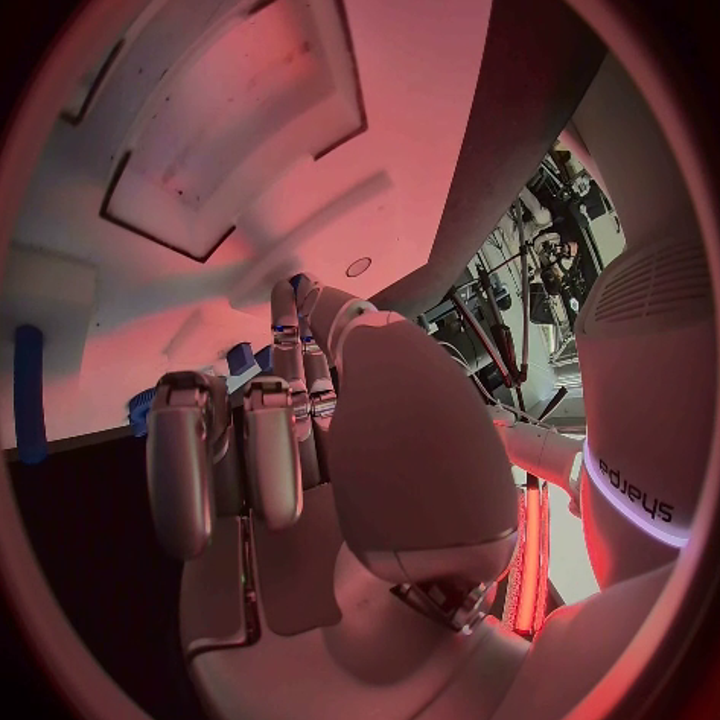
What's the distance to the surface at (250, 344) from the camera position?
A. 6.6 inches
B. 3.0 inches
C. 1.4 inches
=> A
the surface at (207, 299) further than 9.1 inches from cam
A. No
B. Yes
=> A
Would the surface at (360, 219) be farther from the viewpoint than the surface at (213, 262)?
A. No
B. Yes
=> B
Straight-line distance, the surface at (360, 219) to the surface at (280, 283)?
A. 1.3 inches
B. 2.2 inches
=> B
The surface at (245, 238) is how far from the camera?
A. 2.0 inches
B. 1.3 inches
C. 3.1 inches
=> C
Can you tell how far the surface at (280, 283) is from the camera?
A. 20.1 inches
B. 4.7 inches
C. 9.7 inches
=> B
